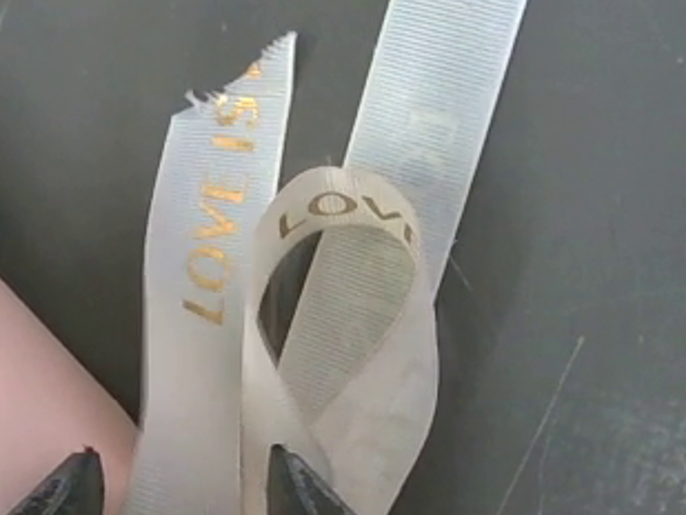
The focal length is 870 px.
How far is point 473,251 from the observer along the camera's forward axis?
0.179 meters

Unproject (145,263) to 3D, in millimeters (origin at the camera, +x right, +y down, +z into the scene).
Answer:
(-42, 1, 181)

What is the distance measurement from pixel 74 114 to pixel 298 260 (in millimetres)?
62

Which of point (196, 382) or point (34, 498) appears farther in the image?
point (196, 382)

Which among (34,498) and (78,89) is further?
(78,89)

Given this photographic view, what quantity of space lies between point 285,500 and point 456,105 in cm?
9.1

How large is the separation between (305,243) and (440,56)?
4.5 centimetres

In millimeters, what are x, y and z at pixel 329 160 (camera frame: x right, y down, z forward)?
(-3, -20, 184)

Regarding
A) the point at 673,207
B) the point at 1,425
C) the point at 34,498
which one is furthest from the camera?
the point at 673,207

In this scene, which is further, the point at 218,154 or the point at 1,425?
the point at 218,154

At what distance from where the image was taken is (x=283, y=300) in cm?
18.4

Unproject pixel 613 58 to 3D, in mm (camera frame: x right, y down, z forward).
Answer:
(49, -36, 176)

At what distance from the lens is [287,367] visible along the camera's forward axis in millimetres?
182

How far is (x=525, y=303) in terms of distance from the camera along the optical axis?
0.177 m

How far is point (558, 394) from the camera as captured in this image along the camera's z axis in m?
0.175

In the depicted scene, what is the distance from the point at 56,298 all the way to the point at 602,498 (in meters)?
0.124

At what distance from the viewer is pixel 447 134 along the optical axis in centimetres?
18.0

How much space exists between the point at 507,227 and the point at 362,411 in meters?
0.047

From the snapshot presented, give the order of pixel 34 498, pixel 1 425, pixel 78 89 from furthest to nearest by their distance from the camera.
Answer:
pixel 78 89
pixel 1 425
pixel 34 498

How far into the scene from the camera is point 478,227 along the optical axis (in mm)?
179

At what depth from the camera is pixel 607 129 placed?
0.175 m

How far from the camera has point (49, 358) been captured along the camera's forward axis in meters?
0.151
